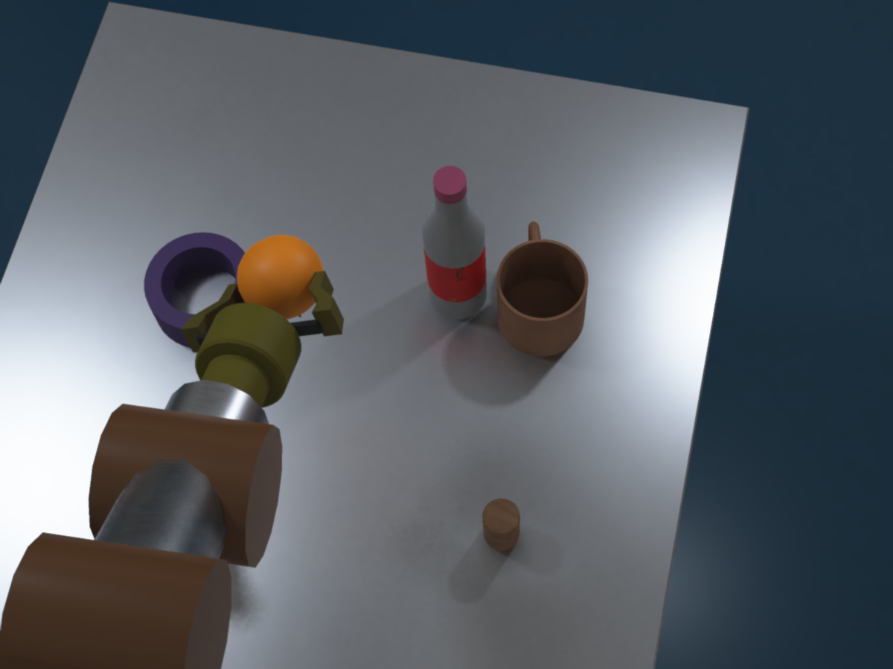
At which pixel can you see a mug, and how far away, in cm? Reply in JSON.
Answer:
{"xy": [541, 293], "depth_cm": 155.7}

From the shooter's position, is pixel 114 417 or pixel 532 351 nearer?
pixel 114 417

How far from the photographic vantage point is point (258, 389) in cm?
116.4

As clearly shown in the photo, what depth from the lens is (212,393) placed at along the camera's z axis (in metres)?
1.119

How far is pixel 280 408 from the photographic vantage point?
1519 millimetres

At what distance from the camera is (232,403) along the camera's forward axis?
1.118 metres

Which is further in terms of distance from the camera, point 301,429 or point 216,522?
point 301,429

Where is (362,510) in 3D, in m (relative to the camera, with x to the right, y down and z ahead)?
(-0.082, 0.172, 1.471)

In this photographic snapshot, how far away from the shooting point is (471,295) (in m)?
1.511

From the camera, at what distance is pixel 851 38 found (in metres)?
2.604

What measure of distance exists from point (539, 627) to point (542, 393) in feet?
0.779

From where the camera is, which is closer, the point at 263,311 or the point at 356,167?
the point at 263,311

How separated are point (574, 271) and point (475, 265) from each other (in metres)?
0.112

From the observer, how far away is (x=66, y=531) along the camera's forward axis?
1.474 meters

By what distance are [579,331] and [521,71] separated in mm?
329

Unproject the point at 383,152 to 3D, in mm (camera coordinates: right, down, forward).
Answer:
(-68, -198, 1639)

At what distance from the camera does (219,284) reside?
1.580 m

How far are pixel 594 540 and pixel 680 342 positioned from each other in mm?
228
